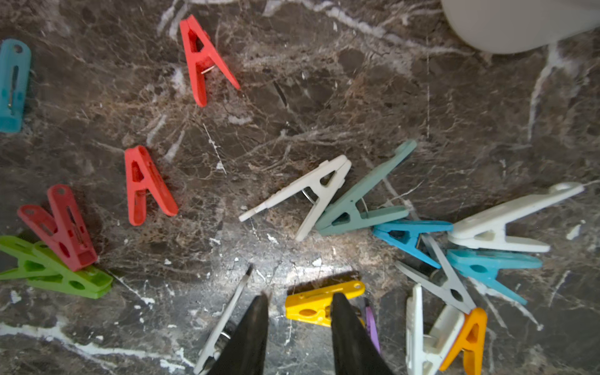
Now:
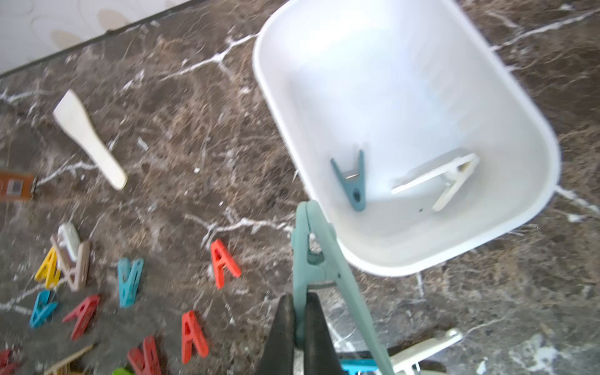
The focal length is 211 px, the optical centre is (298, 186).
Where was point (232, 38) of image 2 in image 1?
out of view
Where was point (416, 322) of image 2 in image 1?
[509, 177]
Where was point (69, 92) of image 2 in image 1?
out of view
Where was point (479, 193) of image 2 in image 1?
out of view
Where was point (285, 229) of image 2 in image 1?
[330, 14]
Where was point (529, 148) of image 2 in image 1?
out of view
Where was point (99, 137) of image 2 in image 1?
out of view
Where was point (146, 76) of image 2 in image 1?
out of view
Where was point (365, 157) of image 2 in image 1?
out of view
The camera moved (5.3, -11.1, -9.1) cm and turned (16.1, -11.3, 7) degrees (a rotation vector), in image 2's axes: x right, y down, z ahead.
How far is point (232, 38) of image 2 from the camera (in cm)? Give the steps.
Match in image 1: out of view, so can't triangulate
Estimated depth ≈ 29.3 cm
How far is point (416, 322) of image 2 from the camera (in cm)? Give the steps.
Match in image 1: (509, 177)
Lens distortion: small, but non-square pixels can throw off triangulation
Estimated depth ≈ 20.0 cm
